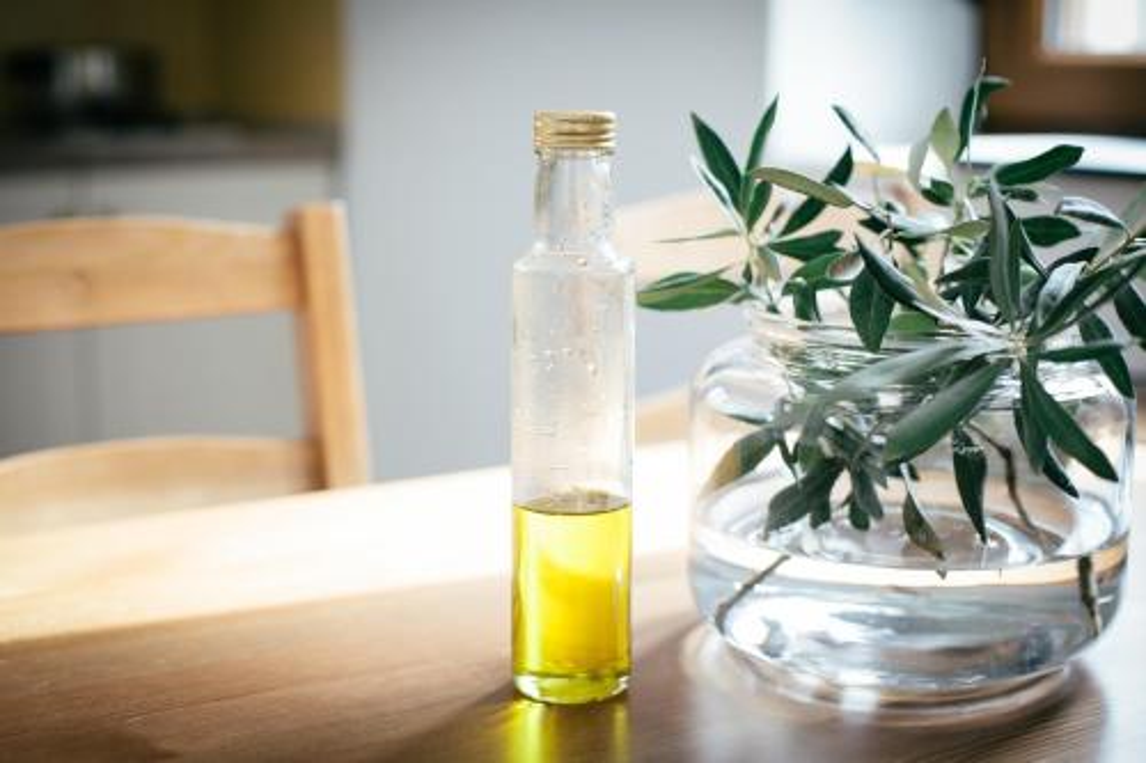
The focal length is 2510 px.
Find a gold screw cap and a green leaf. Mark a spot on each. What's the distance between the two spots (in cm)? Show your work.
Gold screw cap: pixel (574, 129), depth ≈ 98.2 cm
Green leaf: pixel (1005, 257), depth ≈ 98.7 cm
Offset in the image plane ≈ 17.6 cm
Depth offset = 98.7 − 98.2 = 0.5 cm
Total distance = √(offset in the image plane² + depth offset²) = √(17.6² + 0.5²) = 17.6 cm
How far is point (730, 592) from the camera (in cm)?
106.7
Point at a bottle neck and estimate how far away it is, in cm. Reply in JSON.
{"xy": [574, 198], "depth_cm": 100.3}
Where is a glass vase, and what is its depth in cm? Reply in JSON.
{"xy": [878, 573], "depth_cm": 101.8}
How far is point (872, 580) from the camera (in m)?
1.019
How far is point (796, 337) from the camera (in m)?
1.030
